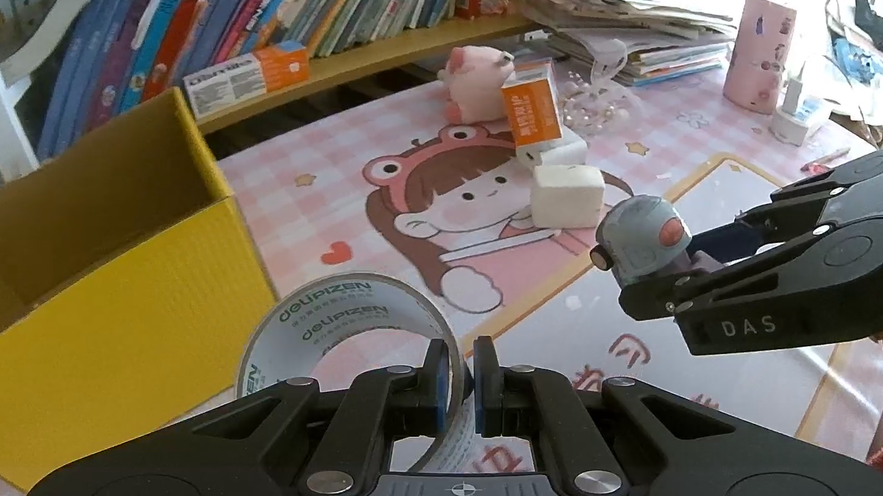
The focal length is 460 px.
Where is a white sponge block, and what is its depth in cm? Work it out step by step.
Location: (567, 192)
Edge pixels: (531, 196), (603, 196)
Span in pixels = 603 − 531 = 72 px
Real span ≈ 5.5 cm
Distance = focal length × real span / span in pixels = 460 × 5.5 / 72 = 35.1 cm
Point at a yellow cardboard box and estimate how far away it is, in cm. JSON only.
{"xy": [122, 284], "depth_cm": 16.6}
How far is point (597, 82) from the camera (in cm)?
47.2
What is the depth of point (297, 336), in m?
0.161
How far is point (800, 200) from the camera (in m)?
0.171
